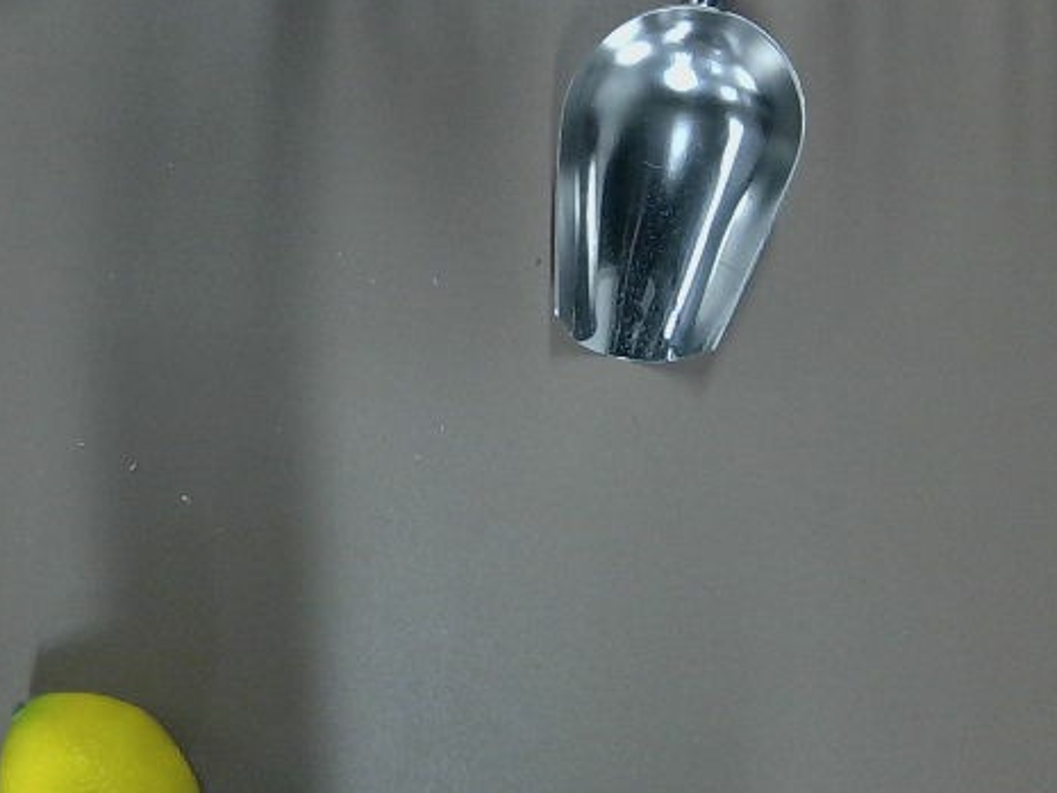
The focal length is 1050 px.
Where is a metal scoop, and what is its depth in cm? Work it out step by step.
Pixel: (683, 110)
Edge pixels: (609, 34), (803, 106)
Span in the image = sqrt((803 - 609)^2 + (106 - 34)^2) = 207 px
Physical span: about 8.2 cm
Distance = focal length * physical span / span in the image = 1050 * 8.2 / 207 = 41.6 cm
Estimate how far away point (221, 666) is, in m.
0.45
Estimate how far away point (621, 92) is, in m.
0.43
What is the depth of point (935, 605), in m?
0.45
